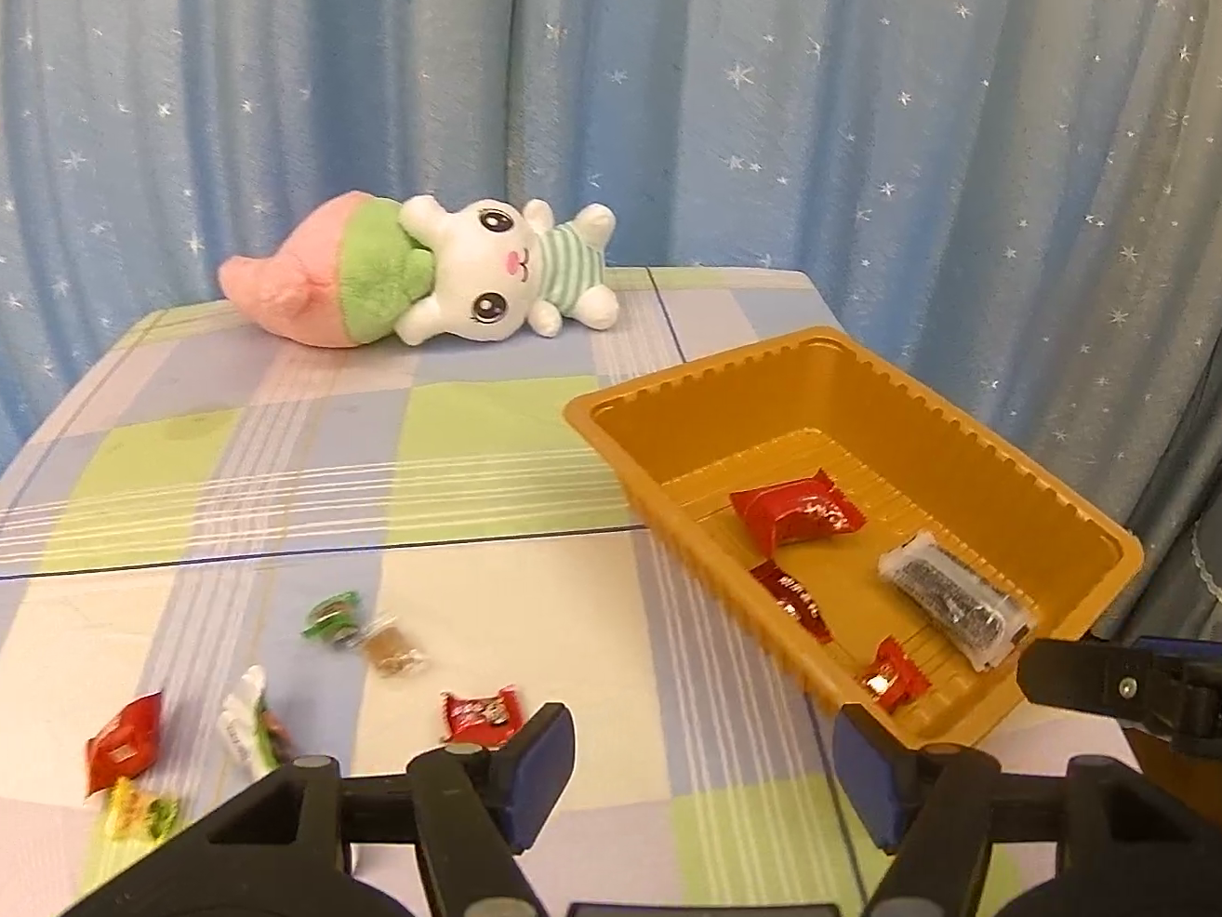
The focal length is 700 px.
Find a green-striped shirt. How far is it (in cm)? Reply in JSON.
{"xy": [570, 264], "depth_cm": 55.3}
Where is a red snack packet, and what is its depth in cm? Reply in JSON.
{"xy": [792, 511], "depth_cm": 38.1}
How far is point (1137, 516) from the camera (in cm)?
118.7
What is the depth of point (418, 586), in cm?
36.0
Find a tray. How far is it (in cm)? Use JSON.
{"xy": [787, 406], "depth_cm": 47.0}
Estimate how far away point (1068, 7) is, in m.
0.546
